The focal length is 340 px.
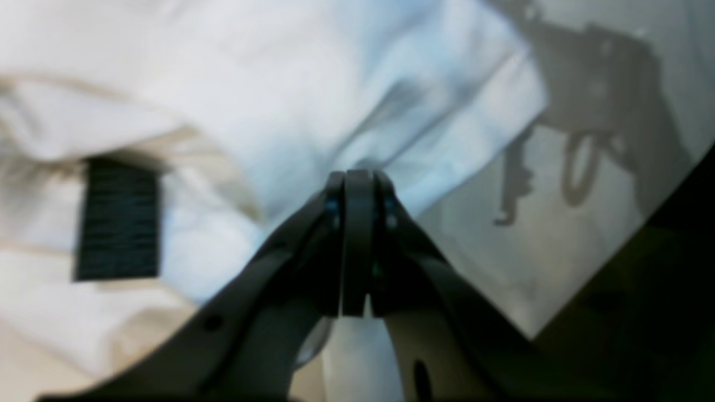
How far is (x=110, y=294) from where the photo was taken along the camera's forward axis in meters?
0.127

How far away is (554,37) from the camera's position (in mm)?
188

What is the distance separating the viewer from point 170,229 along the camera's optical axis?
13.3cm

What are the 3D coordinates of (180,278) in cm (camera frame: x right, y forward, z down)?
(-7.0, 13.3, 3.1)

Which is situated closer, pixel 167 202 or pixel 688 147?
pixel 167 202

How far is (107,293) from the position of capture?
4.99 inches

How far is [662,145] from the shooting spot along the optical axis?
0.217 m

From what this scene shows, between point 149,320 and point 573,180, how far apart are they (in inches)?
8.75

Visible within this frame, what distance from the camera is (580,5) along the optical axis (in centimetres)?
19.4

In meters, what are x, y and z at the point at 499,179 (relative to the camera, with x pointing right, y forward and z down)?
(0.075, 0.180, -0.011)

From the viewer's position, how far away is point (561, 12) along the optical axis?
190 mm

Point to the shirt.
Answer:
(253, 78)

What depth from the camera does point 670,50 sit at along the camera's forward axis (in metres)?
0.219

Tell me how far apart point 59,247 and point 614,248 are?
28.0 centimetres

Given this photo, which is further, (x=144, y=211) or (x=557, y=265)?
(x=557, y=265)

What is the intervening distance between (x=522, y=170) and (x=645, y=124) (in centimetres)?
10.1

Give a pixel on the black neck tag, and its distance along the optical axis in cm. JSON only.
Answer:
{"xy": [117, 218], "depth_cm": 12.7}

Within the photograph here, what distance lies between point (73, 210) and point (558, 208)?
0.229 metres

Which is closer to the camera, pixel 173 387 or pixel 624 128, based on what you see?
pixel 173 387
